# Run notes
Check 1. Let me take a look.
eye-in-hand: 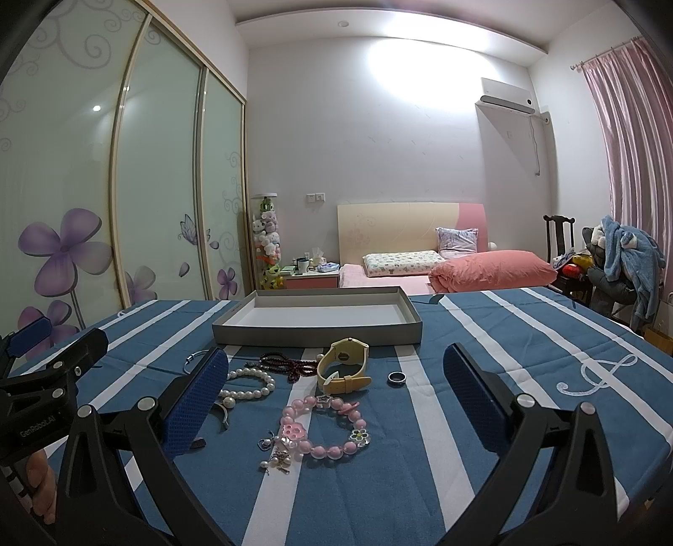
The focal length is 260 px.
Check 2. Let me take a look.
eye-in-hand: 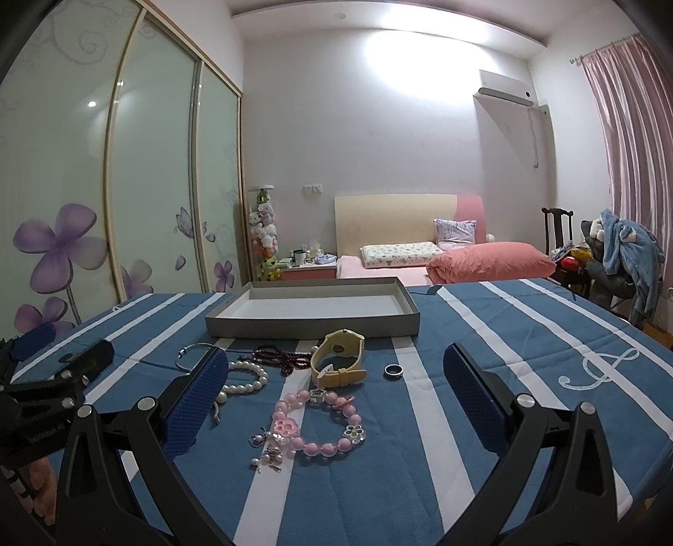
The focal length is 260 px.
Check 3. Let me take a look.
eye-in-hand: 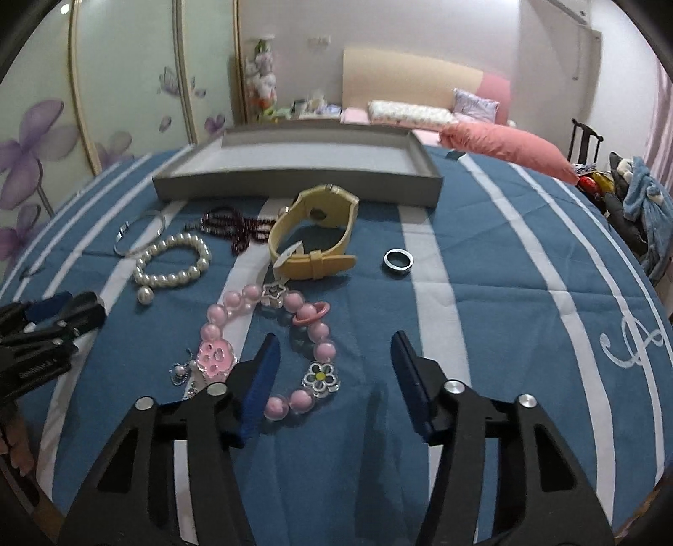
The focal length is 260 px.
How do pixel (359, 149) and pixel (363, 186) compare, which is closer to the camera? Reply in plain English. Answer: The nearer to the camera, of pixel (359, 149) and pixel (363, 186), is pixel (363, 186).
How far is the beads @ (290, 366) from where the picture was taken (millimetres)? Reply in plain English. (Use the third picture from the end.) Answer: The camera is separated from the beads @ (290, 366) by 318 millimetres.
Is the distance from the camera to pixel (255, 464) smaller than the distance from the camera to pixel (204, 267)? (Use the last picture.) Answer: yep
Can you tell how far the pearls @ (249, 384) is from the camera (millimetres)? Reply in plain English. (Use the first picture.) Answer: In camera coordinates, the pearls @ (249, 384) have a depth of 277 millimetres.
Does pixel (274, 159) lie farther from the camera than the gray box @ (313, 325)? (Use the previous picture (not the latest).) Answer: yep
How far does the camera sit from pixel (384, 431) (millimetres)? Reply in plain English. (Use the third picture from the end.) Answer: The photo places pixel (384, 431) at a depth of 199 millimetres.
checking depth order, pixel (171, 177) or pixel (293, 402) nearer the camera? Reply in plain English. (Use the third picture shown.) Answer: From the camera's viewpoint, the closer of pixel (171, 177) and pixel (293, 402) is pixel (293, 402).
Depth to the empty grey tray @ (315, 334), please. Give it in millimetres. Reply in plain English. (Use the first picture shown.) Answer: The distance between the camera and the empty grey tray @ (315, 334) comes out to 362 millimetres.
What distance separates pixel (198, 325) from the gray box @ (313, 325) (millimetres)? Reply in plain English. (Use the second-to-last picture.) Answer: As the crow flies, pixel (198, 325) to the gray box @ (313, 325) is 231 millimetres.
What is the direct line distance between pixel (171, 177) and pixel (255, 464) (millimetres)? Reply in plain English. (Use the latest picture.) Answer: The estimated distance from pixel (255, 464) to pixel (171, 177) is 284 millimetres.
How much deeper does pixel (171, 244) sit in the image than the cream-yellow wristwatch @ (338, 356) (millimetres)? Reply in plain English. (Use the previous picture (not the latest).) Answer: Compared with the cream-yellow wristwatch @ (338, 356), pixel (171, 244) is farther from the lens by 971 millimetres.
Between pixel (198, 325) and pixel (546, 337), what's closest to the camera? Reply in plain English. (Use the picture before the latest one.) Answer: Comparing pixel (198, 325) with pixel (546, 337), the nearer to the camera is pixel (546, 337).
